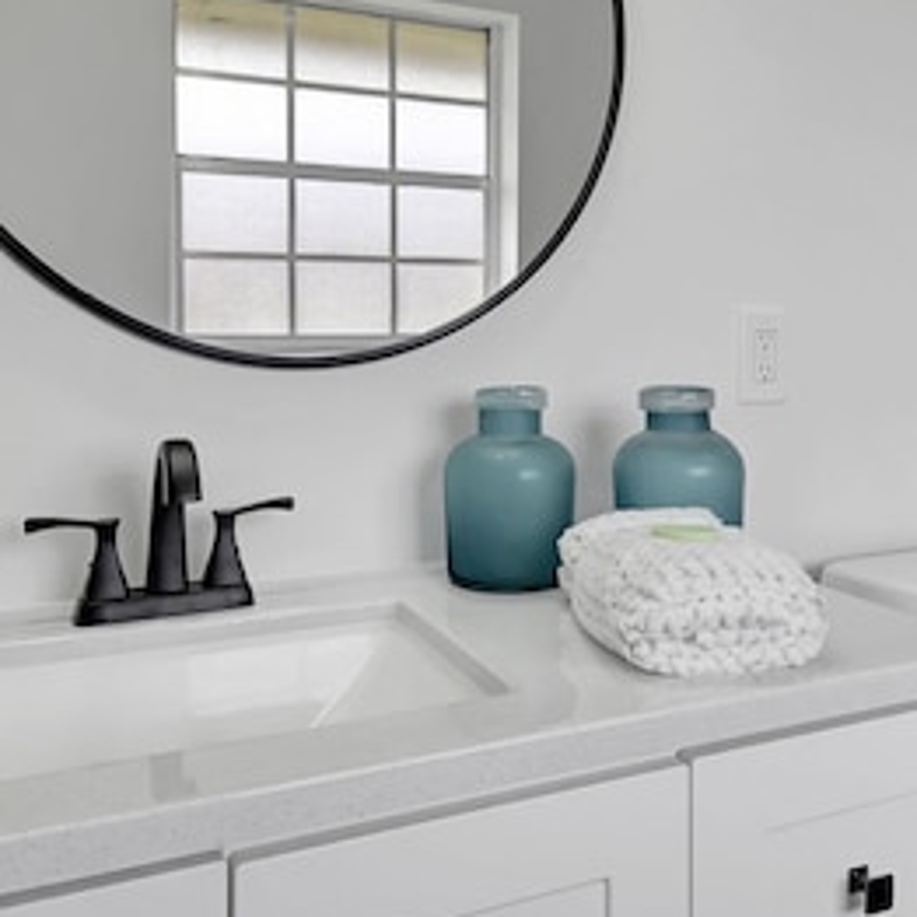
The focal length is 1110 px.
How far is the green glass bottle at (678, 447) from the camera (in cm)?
121.1
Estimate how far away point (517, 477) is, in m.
1.149
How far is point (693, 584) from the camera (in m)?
0.916
